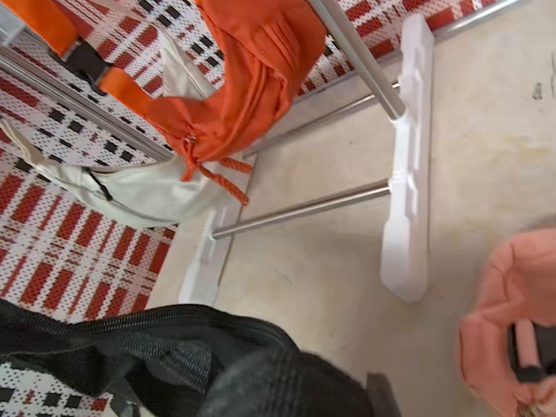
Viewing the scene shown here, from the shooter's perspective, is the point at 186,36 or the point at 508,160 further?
the point at 186,36

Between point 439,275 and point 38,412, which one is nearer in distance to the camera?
point 439,275

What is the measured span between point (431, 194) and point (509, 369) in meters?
0.232

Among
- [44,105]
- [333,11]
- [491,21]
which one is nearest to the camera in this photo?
[333,11]

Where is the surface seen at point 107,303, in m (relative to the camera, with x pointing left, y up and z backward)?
(0.333, -0.180, -0.816)

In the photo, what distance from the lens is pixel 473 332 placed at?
20.9 centimetres

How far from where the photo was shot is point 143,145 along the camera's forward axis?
1.976ft

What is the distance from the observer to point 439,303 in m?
0.324

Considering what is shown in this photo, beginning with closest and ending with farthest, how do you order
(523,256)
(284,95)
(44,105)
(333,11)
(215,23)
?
(523,256) < (333,11) < (215,23) < (284,95) < (44,105)

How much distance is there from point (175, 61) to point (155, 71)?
0.314 m

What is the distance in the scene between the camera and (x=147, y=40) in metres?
0.756

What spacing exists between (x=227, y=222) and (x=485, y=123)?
0.450 meters

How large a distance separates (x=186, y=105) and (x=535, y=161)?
0.434 m

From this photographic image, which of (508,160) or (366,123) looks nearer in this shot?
(508,160)

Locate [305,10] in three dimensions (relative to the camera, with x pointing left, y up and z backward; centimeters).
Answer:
(-3.0, 18.8, -35.9)

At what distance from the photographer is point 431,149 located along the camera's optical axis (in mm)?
414

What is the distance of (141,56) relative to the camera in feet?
2.631

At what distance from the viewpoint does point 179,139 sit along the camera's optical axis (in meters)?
0.503

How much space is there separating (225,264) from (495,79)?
0.494 metres

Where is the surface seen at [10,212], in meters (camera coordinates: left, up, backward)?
(0.453, -0.006, -0.740)

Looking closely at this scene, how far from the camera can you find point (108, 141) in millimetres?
867

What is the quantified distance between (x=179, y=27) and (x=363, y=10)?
347 mm

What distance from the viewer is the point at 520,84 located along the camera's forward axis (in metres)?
0.357
